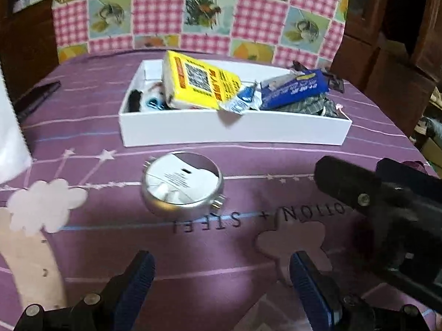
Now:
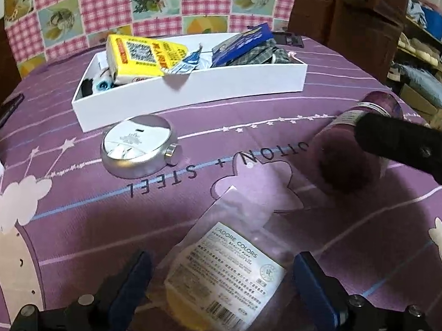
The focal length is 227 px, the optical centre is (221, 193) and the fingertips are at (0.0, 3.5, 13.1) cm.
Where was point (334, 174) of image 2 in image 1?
[365, 244]
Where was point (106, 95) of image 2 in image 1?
[156, 116]
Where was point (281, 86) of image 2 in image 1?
[324, 138]
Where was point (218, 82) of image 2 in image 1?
[268, 125]
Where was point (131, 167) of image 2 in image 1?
[175, 210]
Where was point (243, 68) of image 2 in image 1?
[294, 115]
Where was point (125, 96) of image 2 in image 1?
[175, 121]
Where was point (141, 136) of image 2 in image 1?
[189, 179]
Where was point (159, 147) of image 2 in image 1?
[207, 197]
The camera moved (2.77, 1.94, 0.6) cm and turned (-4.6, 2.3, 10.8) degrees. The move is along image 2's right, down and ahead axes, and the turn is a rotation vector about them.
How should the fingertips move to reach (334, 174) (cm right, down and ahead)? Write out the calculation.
Match in image 1: (365, 244)
Lens distortion: too large to triangulate
Depth ≈ 14.0 cm
Right of the camera ≈ 7.7 cm
Down from the camera ≈ -1.3 cm
Offset = (right, down, depth) - fingertips = (7.7, -1.3, 14.0) - (0.0, 3.5, 13.1) = (7.7, -4.8, 0.9) cm
Between the fingers? no
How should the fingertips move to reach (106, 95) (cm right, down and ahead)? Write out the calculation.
Match in image 1: (156, 116)
Lens distortion: too large to triangulate
Depth ≈ 18.0 cm
Right of the camera ≈ -10.9 cm
Down from the camera ≈ -9.3 cm
Offset = (right, down, depth) - fingertips = (-10.9, -9.3, 18.0) - (0.0, 3.5, 13.1) = (-10.9, -12.8, 4.9) cm
Between the fingers? no
